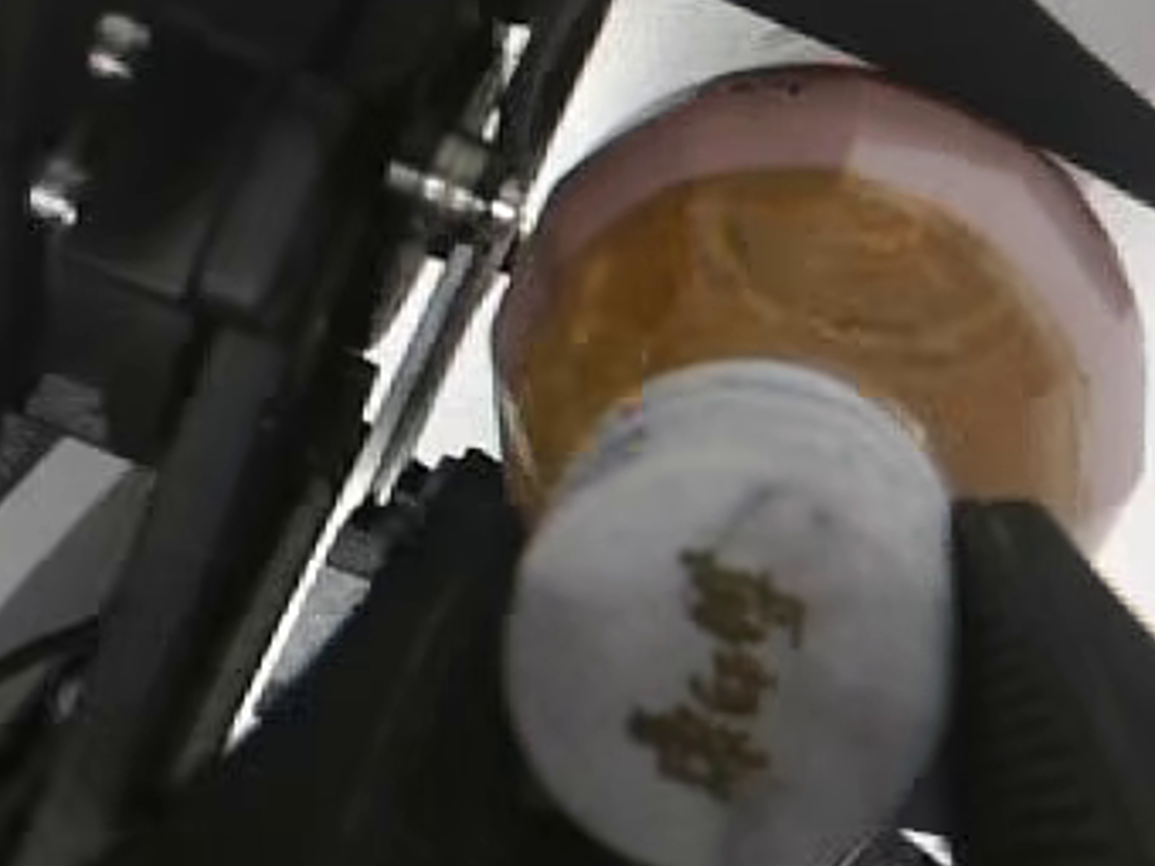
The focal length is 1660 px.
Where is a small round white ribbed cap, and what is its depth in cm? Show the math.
Position in the image: (732, 616)
Edge pixels: (511, 621), (952, 621)
Span in pixels = 952 - 511 = 441 px
Real span ≈ 2.7 cm
Depth = focal length × real span / span in pixels = 1660 × 2.7 / 441 = 10.2 cm
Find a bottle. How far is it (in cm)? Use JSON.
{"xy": [813, 310], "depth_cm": 13.5}
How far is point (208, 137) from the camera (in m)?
0.13
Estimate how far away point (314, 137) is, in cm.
12.8
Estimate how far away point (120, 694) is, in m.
0.15
